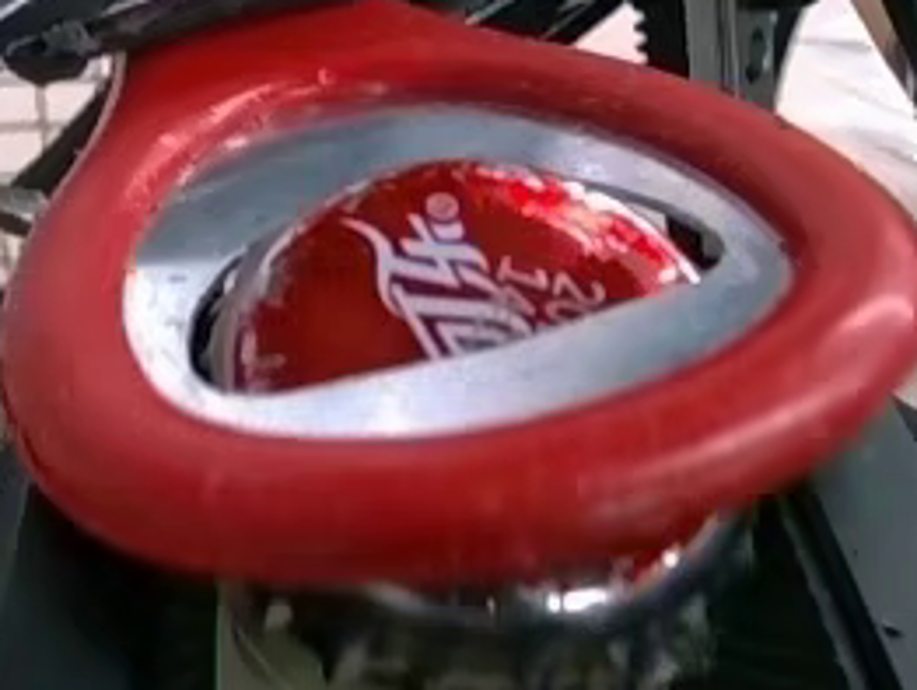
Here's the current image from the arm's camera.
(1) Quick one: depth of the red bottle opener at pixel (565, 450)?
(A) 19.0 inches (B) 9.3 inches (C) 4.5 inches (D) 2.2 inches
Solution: (D) 2.2 inches
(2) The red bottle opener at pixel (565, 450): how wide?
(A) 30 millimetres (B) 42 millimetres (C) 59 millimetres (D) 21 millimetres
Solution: (B) 42 millimetres
